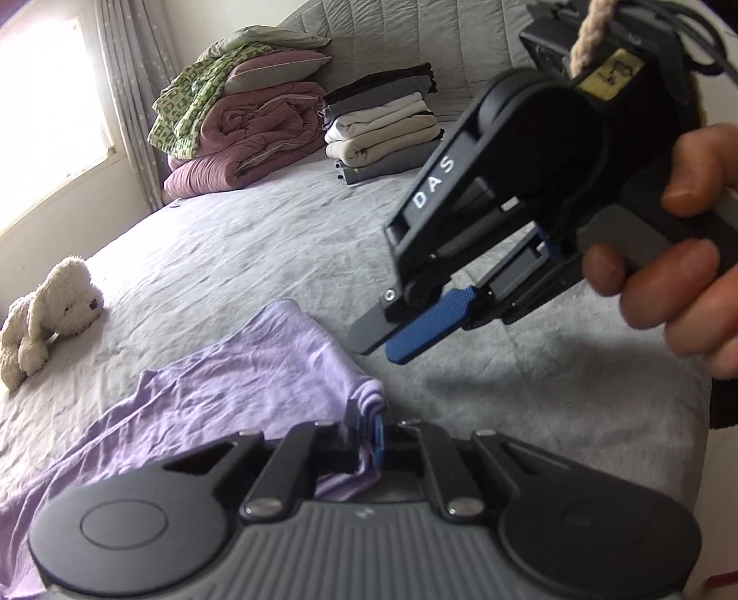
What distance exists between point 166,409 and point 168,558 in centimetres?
20.3

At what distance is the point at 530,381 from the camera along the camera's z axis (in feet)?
0.540

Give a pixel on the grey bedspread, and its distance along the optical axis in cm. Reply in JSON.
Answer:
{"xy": [240, 249], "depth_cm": 45.4}

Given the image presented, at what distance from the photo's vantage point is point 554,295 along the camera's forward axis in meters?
0.154

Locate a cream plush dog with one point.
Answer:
(46, 314)

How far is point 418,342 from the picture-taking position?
16.0 centimetres

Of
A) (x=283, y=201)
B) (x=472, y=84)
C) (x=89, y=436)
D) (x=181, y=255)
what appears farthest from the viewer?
(x=472, y=84)

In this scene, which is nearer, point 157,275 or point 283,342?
point 283,342

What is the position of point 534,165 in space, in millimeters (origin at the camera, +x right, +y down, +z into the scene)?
(52, -48, 88)

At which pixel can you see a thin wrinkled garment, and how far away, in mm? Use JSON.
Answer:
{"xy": [240, 383], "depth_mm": 216}

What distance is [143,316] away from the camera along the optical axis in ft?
1.234

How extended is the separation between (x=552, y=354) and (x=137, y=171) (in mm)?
2543

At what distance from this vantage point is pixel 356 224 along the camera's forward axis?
40.5 cm

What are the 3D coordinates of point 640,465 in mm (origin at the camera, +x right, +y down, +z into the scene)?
(121, 62, 105)

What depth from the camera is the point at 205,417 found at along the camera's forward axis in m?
0.197

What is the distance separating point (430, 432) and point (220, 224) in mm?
644

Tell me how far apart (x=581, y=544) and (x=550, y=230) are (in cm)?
10.2

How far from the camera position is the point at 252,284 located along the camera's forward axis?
1.139 feet

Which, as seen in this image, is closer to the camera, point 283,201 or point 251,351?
point 251,351

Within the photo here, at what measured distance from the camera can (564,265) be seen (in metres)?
0.138
